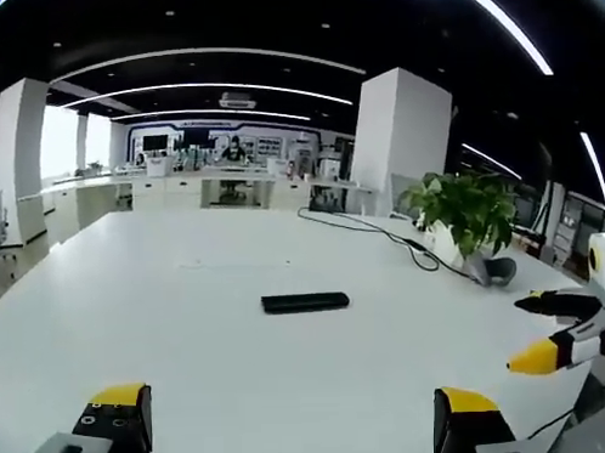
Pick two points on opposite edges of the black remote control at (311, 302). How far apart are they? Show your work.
True span ≈ 15.2 cm
Edge pixels: (261, 306), (349, 300)
Span in the image = √((349 - 261)² + (306 - 300)²) = 88 px
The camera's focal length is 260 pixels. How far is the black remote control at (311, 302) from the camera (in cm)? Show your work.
Depth = focal length · true span / span in the image = 260 · 15.2 / 88 = 44.9 cm
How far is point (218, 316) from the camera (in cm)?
37.3
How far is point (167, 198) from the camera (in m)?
2.310
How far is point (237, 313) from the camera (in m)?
0.385
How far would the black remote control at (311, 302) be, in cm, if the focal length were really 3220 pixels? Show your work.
Depth = focal length · true span / span in the image = 3220 · 15.2 / 88 = 556.2 cm
